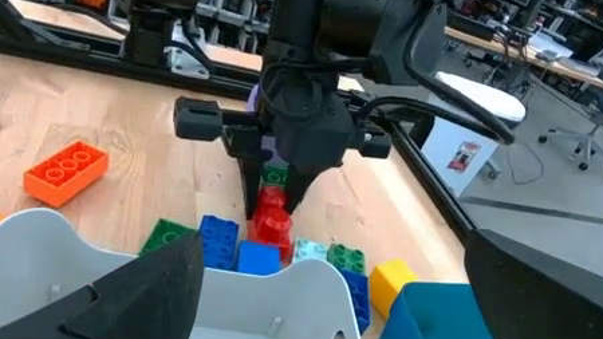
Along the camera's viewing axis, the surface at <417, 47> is 0.271 m out.
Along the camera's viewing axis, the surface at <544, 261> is 0.084 m out.
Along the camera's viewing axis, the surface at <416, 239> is 0.476 m out.
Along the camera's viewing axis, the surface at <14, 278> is 0.229 m out.
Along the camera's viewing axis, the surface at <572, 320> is 0.071 m out.
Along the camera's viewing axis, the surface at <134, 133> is 0.458 m out.
